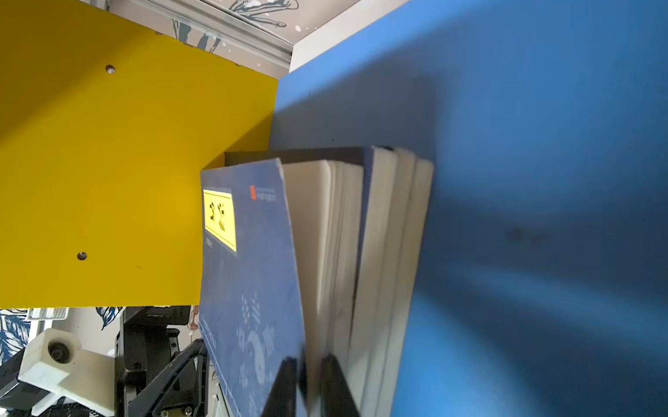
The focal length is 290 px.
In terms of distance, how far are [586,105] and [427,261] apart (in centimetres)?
6.4

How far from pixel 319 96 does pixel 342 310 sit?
14.5 centimetres

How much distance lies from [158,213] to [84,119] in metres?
0.078

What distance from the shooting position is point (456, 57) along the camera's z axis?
115mm

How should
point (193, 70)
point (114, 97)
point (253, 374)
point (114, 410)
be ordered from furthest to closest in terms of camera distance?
point (114, 410), point (193, 70), point (114, 97), point (253, 374)

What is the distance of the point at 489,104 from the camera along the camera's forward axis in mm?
103

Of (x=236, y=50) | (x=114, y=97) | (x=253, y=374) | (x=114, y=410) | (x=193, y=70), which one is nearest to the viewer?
(x=253, y=374)

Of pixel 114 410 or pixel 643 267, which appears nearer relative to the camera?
pixel 643 267

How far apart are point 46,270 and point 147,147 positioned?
10.5cm

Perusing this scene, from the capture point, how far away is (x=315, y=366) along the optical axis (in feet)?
0.298

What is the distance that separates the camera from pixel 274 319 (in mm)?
106

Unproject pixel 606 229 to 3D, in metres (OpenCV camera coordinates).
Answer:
(0.065, 0.005, 0.077)

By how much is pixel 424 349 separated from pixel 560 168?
2.81 inches

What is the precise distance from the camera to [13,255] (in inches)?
6.96

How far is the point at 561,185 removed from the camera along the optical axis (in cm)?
8.5

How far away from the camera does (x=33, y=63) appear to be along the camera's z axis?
6.74 inches

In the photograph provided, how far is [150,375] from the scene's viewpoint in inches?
10.51

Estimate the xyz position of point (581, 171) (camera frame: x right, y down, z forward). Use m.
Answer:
(0.063, -0.009, 0.082)

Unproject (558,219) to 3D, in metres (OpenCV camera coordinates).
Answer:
(0.060, 0.003, 0.085)

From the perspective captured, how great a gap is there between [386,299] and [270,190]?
5.6 cm

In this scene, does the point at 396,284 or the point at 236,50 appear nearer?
the point at 396,284

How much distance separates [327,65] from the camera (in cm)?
19.5

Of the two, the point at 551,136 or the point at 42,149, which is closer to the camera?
the point at 551,136
